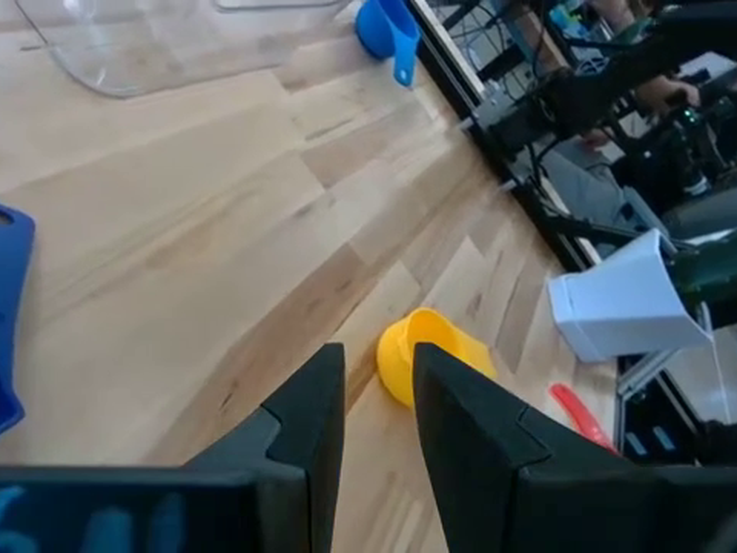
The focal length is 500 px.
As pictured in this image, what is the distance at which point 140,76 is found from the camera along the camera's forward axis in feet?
1.090

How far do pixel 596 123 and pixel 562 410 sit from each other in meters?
0.360

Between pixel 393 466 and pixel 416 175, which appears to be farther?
pixel 416 175

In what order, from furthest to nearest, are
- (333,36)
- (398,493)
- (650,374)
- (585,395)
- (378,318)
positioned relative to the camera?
1. (650,374)
2. (585,395)
3. (333,36)
4. (378,318)
5. (398,493)

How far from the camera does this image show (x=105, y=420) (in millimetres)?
228

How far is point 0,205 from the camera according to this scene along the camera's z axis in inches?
9.00

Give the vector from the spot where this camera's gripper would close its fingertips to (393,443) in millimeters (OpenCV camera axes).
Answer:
(14, 100, 249)

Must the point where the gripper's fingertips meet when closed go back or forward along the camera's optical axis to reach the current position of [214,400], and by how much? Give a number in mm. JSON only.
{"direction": "forward", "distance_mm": 163}

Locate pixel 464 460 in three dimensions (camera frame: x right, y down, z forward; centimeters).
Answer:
(1.4, 2.8, 7.6)

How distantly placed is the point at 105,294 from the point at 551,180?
767 millimetres

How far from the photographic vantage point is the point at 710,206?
4.799 ft

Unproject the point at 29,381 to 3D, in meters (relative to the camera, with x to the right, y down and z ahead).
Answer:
(-0.152, 0.047, 0.213)

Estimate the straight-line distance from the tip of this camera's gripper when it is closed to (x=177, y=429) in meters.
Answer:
0.185

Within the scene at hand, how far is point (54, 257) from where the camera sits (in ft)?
0.796

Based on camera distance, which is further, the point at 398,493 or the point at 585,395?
the point at 585,395

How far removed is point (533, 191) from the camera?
74.2 centimetres

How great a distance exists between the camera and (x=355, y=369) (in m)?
0.362

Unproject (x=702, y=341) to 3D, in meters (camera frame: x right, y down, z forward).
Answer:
(0.382, 0.075, 0.587)

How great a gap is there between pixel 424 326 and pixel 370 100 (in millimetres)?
292

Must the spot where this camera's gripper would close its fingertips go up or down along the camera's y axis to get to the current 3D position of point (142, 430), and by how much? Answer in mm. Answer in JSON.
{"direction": "down", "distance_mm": 56}

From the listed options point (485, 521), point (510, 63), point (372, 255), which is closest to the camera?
point (485, 521)

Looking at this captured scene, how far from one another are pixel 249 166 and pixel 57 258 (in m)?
0.164

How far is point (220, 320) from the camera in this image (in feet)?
0.977

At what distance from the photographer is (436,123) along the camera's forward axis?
0.660 m

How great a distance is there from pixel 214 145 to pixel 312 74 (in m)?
0.180

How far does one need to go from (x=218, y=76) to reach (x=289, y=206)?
0.121 m

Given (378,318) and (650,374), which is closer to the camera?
(378,318)
